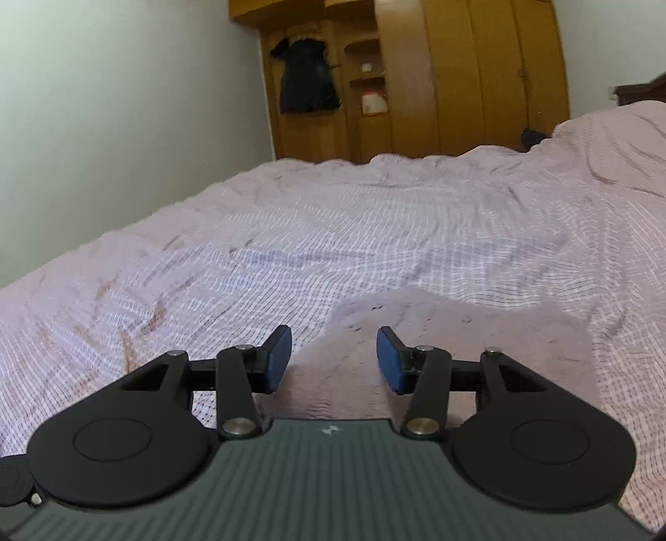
The spot at pixel (147, 97) or the spot at pixel (534, 220), farther from camera?
Answer:
The spot at pixel (147, 97).
I want to know how far the spot at pixel (383, 252) is from the camera.
Answer:
Roughly 0.44m.
Which is closer to where the photo was taken from, the spot at pixel (237, 54) or the spot at pixel (574, 347)?
Answer:
The spot at pixel (574, 347).
Find the depth of the spot at pixel (130, 108).
Answer:
Roughly 1.90m.
